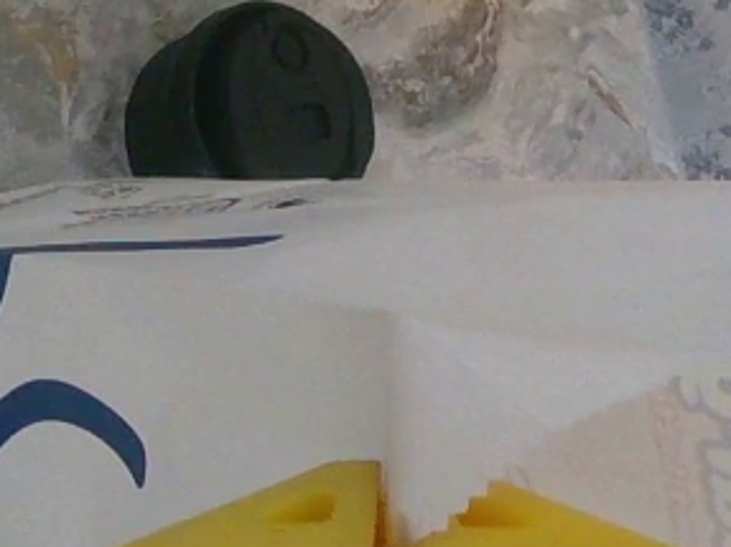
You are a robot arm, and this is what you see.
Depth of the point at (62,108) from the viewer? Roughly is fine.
38 cm
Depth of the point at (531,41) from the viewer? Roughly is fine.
55 cm
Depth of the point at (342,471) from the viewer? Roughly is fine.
9 cm
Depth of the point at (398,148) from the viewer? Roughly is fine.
49 cm
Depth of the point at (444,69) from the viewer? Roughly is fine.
51 cm
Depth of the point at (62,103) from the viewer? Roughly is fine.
38 cm
